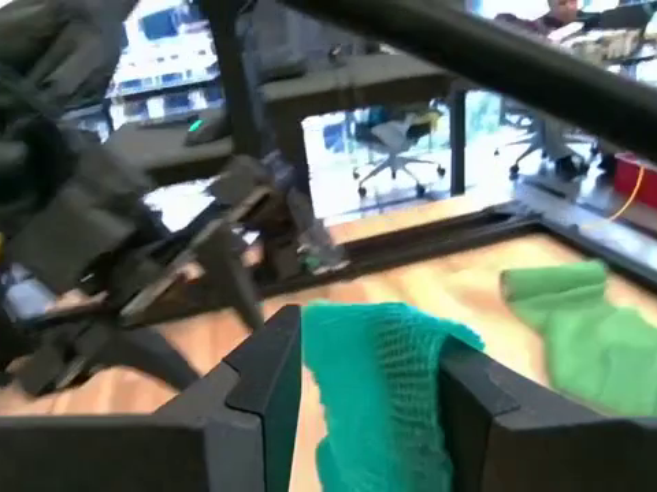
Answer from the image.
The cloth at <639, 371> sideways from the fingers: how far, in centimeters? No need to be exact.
right: 27
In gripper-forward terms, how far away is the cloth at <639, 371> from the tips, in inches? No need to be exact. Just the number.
9
